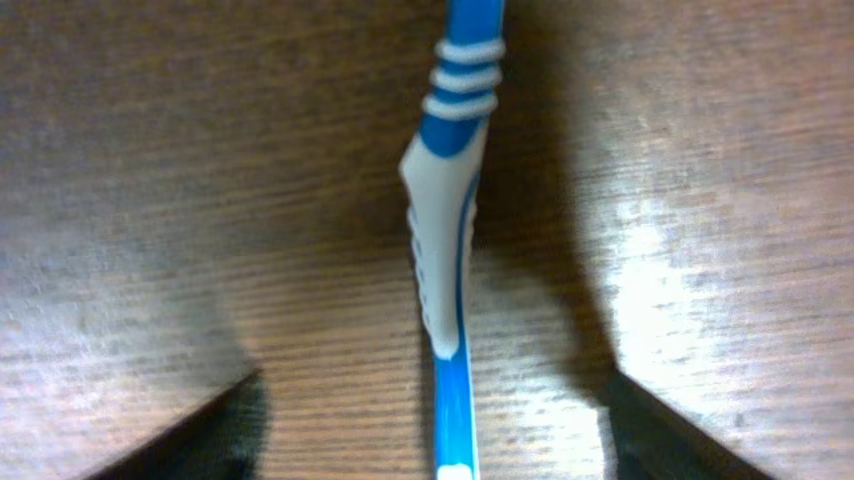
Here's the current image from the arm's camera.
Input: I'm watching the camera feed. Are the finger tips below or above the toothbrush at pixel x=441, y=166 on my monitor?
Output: below
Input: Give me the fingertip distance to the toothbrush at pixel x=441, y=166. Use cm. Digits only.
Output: 5.3
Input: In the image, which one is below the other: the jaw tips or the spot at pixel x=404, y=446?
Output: the spot at pixel x=404, y=446
